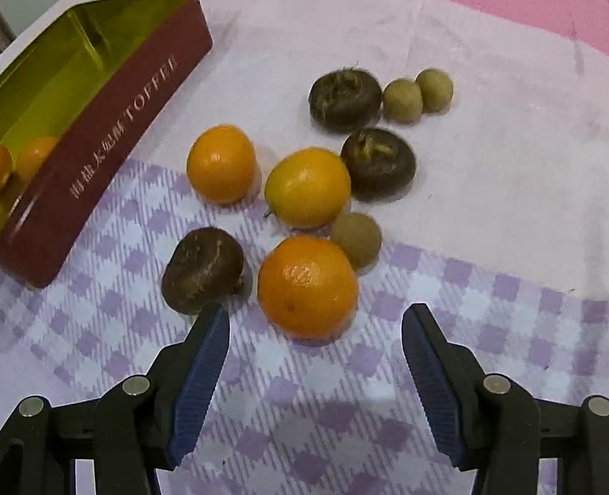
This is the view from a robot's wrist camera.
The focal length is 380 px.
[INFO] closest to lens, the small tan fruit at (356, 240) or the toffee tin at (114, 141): The small tan fruit.
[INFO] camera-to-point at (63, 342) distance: 6.8 in.
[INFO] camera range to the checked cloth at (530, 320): 5.9 in.
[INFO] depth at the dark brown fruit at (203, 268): 5.8 in.
